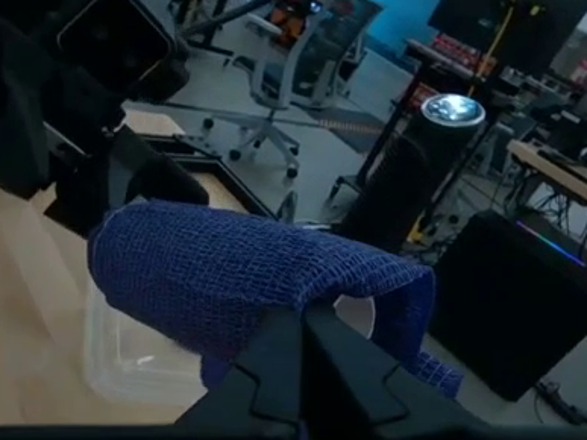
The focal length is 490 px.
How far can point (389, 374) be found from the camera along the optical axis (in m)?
0.071

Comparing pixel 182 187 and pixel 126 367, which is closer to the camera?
pixel 182 187

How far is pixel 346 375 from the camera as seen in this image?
2.78 inches

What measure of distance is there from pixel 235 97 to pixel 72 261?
12.497 feet

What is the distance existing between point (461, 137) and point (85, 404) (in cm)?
90.3

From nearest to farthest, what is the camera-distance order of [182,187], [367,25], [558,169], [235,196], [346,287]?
[346,287] → [182,187] → [235,196] → [558,169] → [367,25]

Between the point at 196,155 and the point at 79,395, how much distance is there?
1.551 ft

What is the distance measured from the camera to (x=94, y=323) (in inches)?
16.40

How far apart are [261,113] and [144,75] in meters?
3.667

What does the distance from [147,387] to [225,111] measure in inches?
137.48

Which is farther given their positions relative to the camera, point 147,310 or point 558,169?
point 558,169

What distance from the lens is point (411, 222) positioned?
116.2 cm

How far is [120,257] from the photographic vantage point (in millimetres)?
141

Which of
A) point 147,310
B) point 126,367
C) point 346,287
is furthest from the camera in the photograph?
point 126,367

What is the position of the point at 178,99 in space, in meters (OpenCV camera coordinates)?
(-0.833, -0.864, 3.497)

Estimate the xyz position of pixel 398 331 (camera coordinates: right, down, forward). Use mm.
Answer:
(27, 29, 130)

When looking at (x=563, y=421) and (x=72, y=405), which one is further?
(x=563, y=421)

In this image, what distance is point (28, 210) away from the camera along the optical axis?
0.498m

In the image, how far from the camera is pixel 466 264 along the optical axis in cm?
222.5

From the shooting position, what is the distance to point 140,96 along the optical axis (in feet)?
0.886

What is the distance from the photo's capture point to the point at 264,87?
2.933 metres

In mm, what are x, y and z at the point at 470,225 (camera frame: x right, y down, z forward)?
(770, 25, 2215)

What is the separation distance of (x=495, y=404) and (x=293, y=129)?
2623 millimetres
